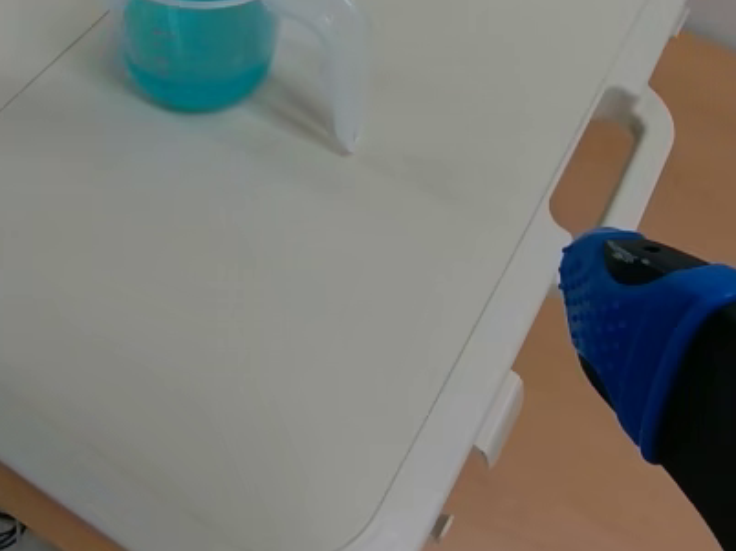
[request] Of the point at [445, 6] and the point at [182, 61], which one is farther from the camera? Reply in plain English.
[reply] The point at [445, 6].
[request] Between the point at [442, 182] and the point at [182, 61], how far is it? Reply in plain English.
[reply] It comes to 14.0 cm.
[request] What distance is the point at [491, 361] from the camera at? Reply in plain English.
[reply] Close to 32.5 cm.
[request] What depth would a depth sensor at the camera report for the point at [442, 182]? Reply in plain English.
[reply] Roughly 36.4 cm.
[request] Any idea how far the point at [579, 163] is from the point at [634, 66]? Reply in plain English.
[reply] About 7.6 cm.
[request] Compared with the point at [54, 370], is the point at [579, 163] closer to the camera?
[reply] nope
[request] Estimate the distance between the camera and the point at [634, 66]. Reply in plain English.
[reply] 41.9 cm, roughly.
